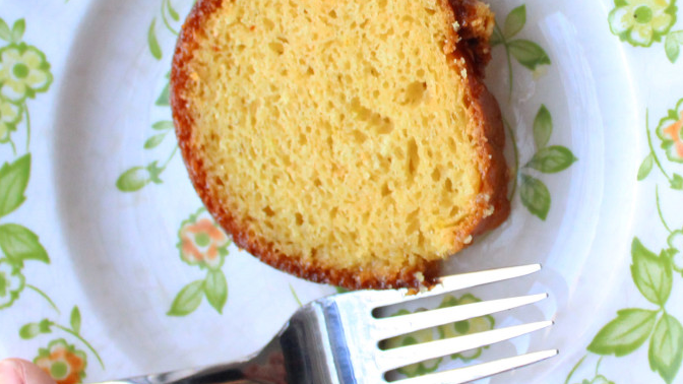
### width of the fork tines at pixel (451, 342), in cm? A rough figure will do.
approximately 2 centimetres

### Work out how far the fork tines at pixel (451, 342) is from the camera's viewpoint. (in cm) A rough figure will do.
approximately 28 centimetres

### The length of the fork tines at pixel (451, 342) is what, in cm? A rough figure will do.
approximately 4 centimetres

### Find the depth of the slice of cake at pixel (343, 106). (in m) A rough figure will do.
approximately 0.30 metres

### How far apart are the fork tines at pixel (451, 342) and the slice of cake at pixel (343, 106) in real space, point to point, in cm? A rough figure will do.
approximately 6 centimetres

